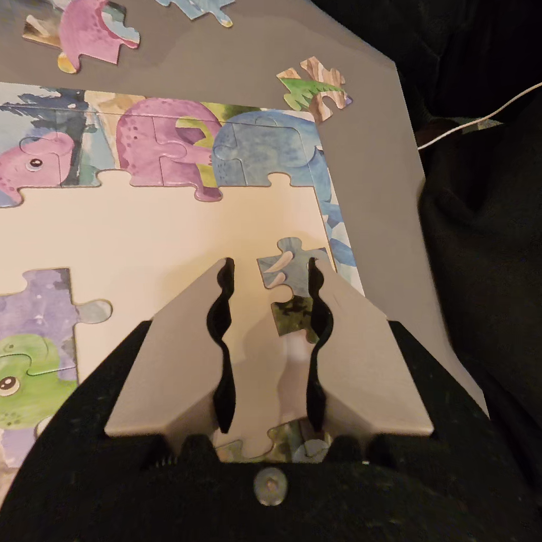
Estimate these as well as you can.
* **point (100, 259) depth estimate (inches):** 5.6
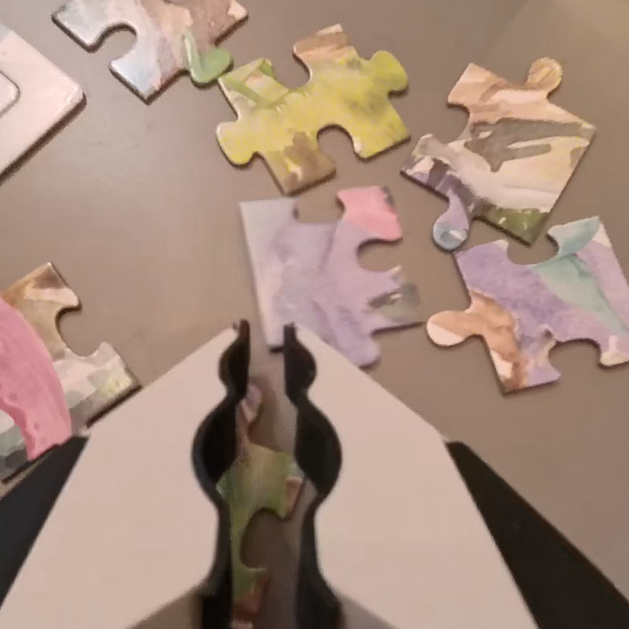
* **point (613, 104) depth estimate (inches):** 8.0
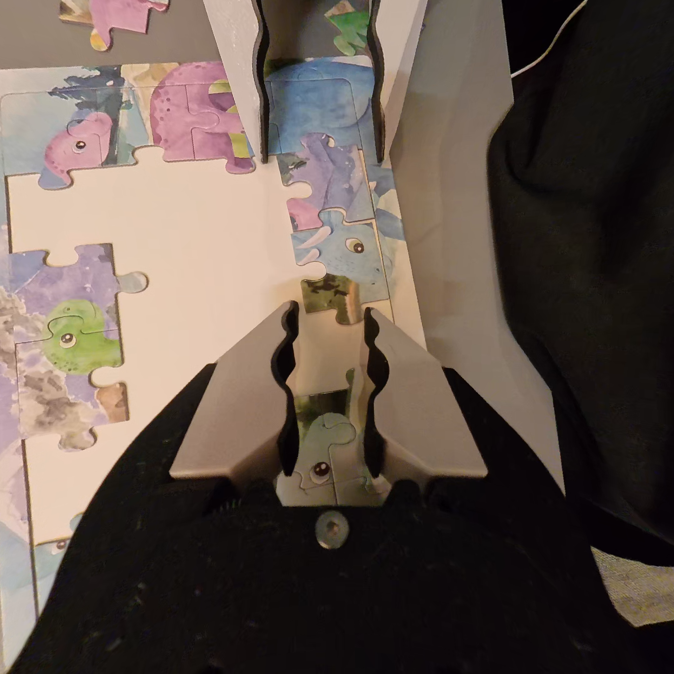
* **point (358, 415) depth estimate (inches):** 5.9
